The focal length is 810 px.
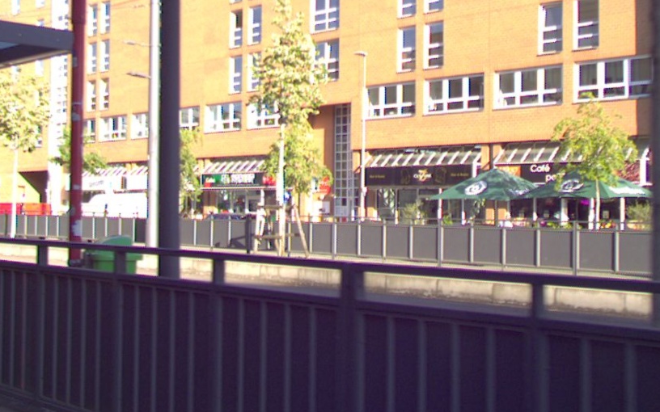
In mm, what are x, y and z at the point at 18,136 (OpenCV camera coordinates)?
(-10121, -2193, 25852)

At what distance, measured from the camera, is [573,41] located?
3539 cm

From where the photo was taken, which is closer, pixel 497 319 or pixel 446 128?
pixel 497 319

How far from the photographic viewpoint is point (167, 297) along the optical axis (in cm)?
1332

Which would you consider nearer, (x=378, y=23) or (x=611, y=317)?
(x=611, y=317)

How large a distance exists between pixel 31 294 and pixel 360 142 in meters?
29.6

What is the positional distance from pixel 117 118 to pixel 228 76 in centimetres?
1158

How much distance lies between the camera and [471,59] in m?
38.5

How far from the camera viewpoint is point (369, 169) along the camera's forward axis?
4177 centimetres

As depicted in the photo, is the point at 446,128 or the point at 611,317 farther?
the point at 446,128

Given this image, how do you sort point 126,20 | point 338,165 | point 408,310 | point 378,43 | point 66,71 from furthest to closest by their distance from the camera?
1. point 126,20
2. point 338,165
3. point 378,43
4. point 408,310
5. point 66,71

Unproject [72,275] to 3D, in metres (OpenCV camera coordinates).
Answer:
(-5.79, 1.50, 17.99)

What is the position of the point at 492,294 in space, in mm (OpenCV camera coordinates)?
(2470, 1302, 12367)

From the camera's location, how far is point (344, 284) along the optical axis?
14193 millimetres

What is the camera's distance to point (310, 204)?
46.5 metres

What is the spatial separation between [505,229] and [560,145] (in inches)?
617

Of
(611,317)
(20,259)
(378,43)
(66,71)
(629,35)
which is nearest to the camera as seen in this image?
(66,71)

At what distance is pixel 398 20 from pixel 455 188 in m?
9.36

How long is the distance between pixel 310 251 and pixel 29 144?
1225 cm

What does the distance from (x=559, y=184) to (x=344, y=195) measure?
1949 centimetres

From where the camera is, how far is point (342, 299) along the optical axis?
1331 centimetres

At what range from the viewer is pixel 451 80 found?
39404 millimetres

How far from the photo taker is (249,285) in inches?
609
